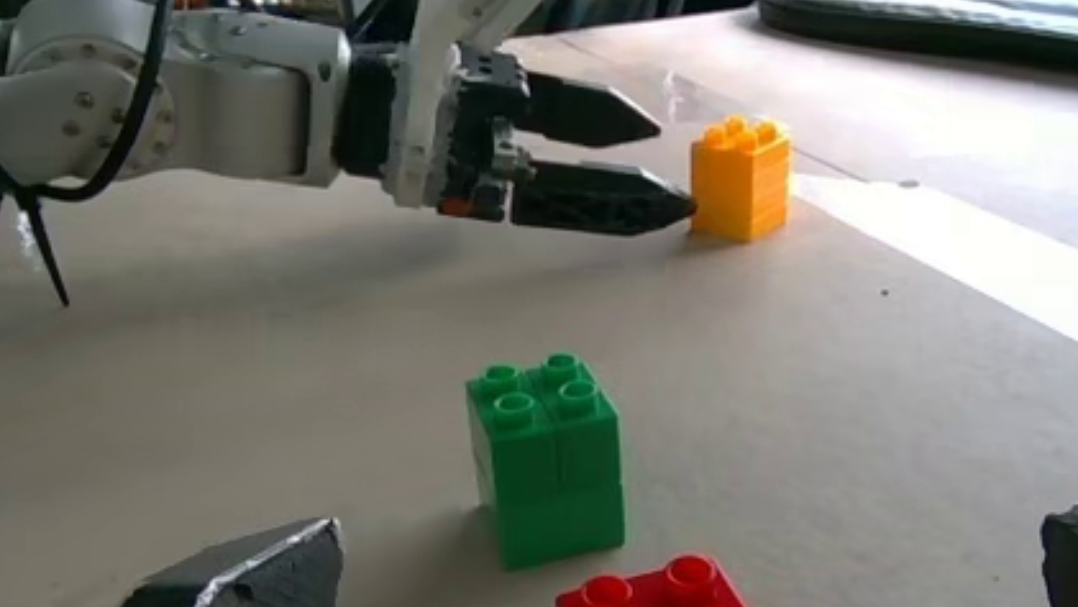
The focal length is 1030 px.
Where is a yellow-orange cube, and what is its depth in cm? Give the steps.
Location: (741, 157)
Edge pixels: (692, 178), (789, 178)
Span in the image = 789 - 692 = 97 px
Physical span ≈ 4.0 cm
Distance from the camera = focal length * physical span / span in the image = 1030 * 4.0 / 97 = 42.5 cm
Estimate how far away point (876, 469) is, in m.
0.276
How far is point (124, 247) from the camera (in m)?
0.441
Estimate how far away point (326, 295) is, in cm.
39.3
